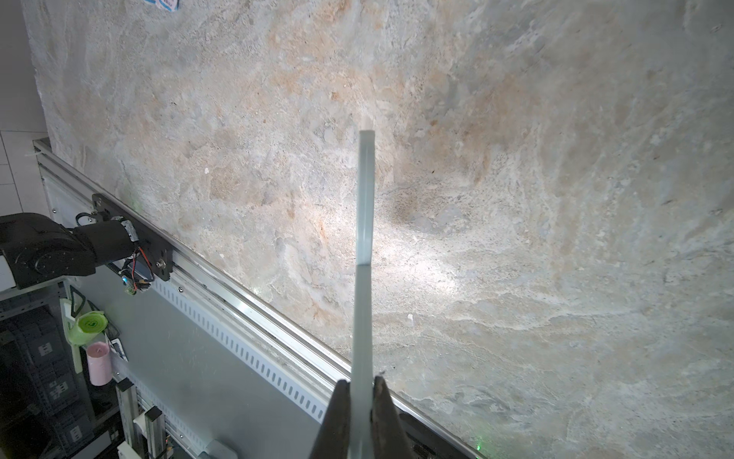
Q1. How much distance separates the camera from the spot at pixel (223, 298)? Roughly is fine.
A1. 0.40 metres

Q2. How much distance separates the camera from the spot at pixel (239, 232)? Roughly is fine.
A2. 0.34 metres

Q3. How much distance separates the camera from the spot at pixel (559, 147)? Roughly is fine.
A3. 0.18 metres

Q4. How much distance separates the camera from the spot at pixel (441, 240)? Roughly is fine.
A4. 0.23 metres

Q5. How much distance separates the camera from the spot at pixel (433, 261)? Roughly is fine.
A5. 0.24 metres

